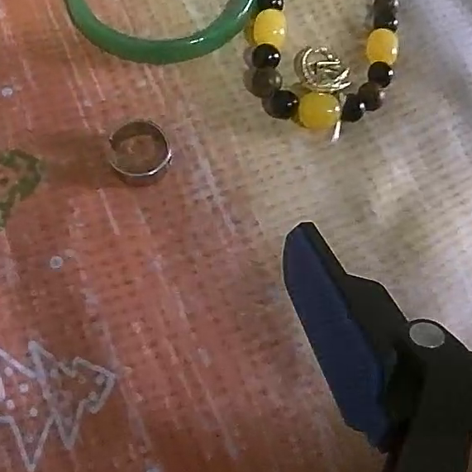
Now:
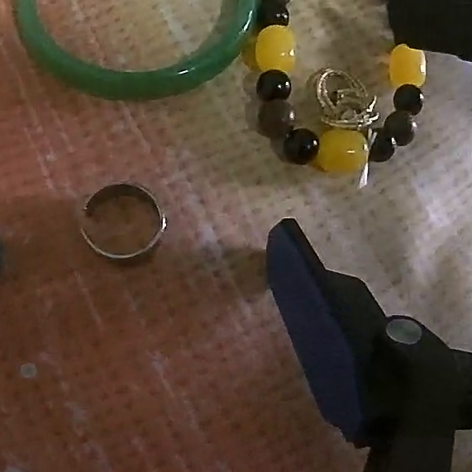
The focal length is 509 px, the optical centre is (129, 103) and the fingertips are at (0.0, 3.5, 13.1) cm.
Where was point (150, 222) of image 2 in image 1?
[160, 155]
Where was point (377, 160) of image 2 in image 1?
[348, 120]
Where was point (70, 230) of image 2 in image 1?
[98, 157]
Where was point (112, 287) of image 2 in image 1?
[127, 202]
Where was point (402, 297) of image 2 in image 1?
[364, 233]
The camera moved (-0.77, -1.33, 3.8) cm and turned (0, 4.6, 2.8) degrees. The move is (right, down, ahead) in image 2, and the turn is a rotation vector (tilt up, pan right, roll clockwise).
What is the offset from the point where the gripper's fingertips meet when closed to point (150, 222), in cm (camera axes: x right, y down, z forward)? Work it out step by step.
Same point in image 1: (160, 155)
Lens distortion: small
Corrected for the turn = (160, 155) rotated by (0, -4.6, -2.8) degrees = (122, 154)
Parallax in y = 154 − 222 = -68 px
Pixels from centre = 154 − 103 = 51 px
Depth = (focal length × move down − pixels from centre × move ahead) / parallax = (509 × (-1.33) − 51 × 3.8) / (-68) = (-676.97 − 193.8) / (-68) = -870.77 / (-68) = 12.8 cm
Right of the camera = (x − centre x) × depth / focal length = (150 − 129) × 12.8 / 509 = 0.5 cm
Down from the camera = (y − centre y) × depth / focal length = (222 − 103) × 12.8 / 509 = 3.0 cm
From the fingertips = (right, down, depth) − fingertips = (0.5, 3.0, 12.8) − (0.0, 3.5, 13.1) = (0.5, -0.5, -0.3) cm
Between the fingers? yes
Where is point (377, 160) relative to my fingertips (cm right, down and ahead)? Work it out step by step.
Same point in image 1: (348, 120)
Lens distortion: too large to triangulate
Depth by eye ≈ 12.9 cm
Right of the camera ≈ 6.9 cm
Down from the camera ≈ 1.6 cm
From the fingertips = (right, down, depth) − fingertips = (6.9, 1.6, 12.9) − (0.0, 3.5, 13.1) = (6.9, -1.9, -0.2) cm
Between the fingers? no
